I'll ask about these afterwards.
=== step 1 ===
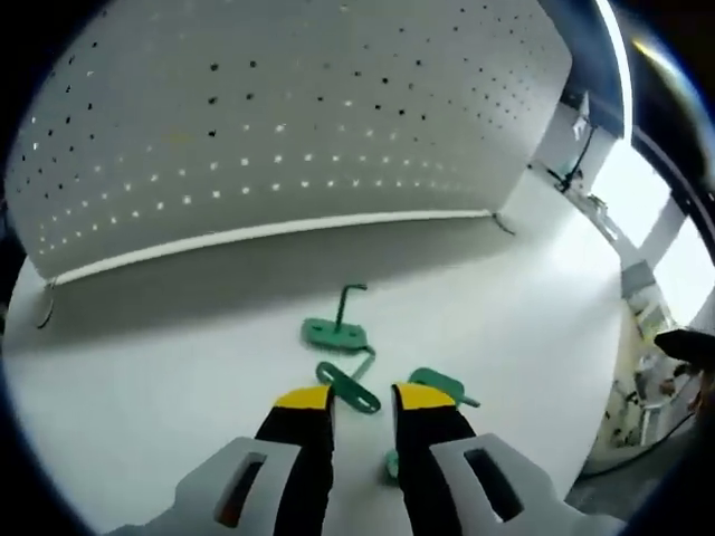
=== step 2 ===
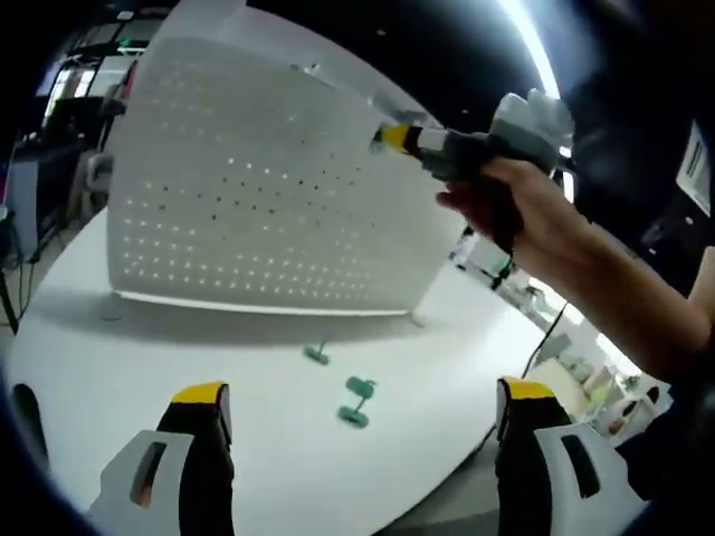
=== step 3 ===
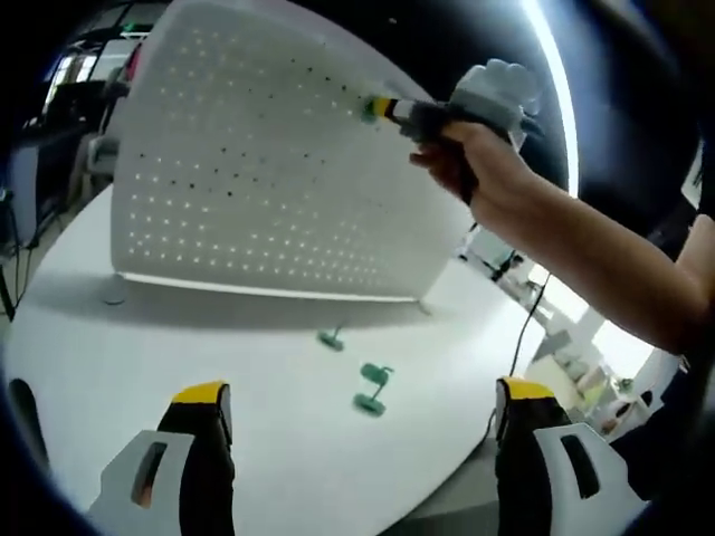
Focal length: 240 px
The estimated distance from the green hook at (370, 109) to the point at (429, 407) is forty-five centimetres.
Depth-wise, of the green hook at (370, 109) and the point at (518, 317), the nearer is the green hook at (370, 109).
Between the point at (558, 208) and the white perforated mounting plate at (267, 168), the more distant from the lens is the white perforated mounting plate at (267, 168).
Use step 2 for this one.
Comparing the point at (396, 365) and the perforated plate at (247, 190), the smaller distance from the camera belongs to the perforated plate at (247, 190).
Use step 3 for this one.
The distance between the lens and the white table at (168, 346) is twenty centimetres.
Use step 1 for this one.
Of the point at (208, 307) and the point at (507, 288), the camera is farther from the point at (507, 288).
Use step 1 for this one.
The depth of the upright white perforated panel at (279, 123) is fourteen centimetres.
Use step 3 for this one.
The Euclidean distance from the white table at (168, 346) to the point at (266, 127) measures twenty-eight centimetres.
